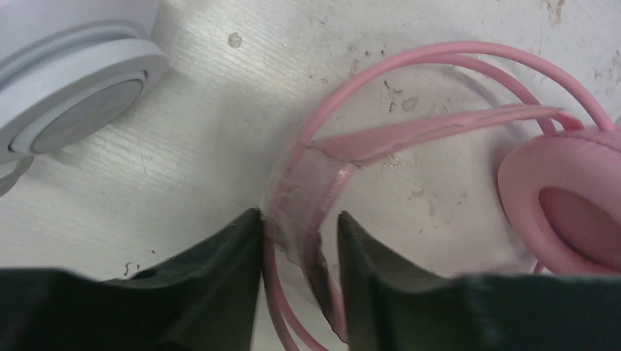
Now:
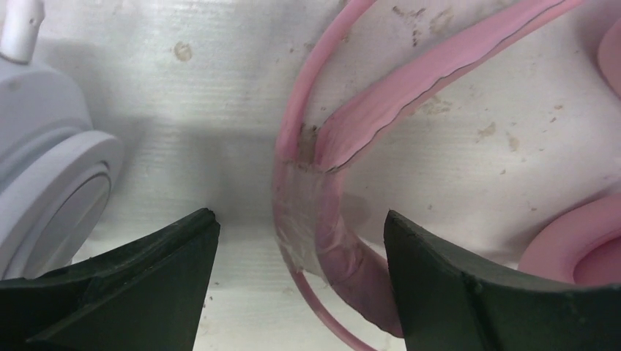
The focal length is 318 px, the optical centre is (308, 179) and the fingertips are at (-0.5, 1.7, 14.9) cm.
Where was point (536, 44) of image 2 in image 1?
[459, 145]
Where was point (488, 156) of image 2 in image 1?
[413, 213]
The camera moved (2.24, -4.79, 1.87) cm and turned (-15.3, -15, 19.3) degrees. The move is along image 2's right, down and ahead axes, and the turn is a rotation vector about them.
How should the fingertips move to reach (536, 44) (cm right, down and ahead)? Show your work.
Match in image 1: (459, 145)
Lens distortion: small
Corrected for the turn = (459, 145) rotated by (15.3, 15, -19.3) degrees = (557, -42)
Parallax in y = -42 - 44 = -86 px
Pixels from centre = -42 - 179 = -221 px
Depth = (focal length * move down - pixels from centre * move ahead) / parallax = (318 * (-4.79) - (-221) * 1.87) / (-86) = (-1523.22 - (-413.27)) / (-86) = -1109.95 / (-86) = 12.9 cm
Right of the camera ~ 9.4 cm
Down from the camera ~ -5.6 cm
Offset = (right, down, depth) - fingertips = (9.4, -5.6, 12.9) - (-0.5, 1.7, 14.9) = (9.9, -7.3, -2.0) cm
Between the fingers? no
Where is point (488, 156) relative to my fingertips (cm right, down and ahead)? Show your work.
Match in image 1: (413, 213)
Lens distortion: small
Corrected for the turn = (413, 213) rotated by (15.3, 15, -19.3) degrees = (511, 69)
Parallax in y = 69 - 156 = -87 px
Pixels from centre = 69 - 179 = -110 px
Depth = (focal length * move down - pixels from centre * move ahead) / parallax = (318 * (-4.79) - (-110) * 1.87) / (-87) = (-1523.22 - (-205.7)) / (-87) = -1317.52 / (-87) = 15.1 cm
Right of the camera = (x - centre x) * depth / focal length = (488 - 308) * 15.1 / 318 = 8.5 cm
Down from the camera = (y - centre y) * depth / focal length = (156 - 179) * 15.1 / 318 = -1.1 cm
Offset = (right, down, depth) - fingertips = (8.5, -1.1, 15.1) - (-0.5, 1.7, 14.9) = (9.0, -2.8, 0.2) cm
Between the fingers? no
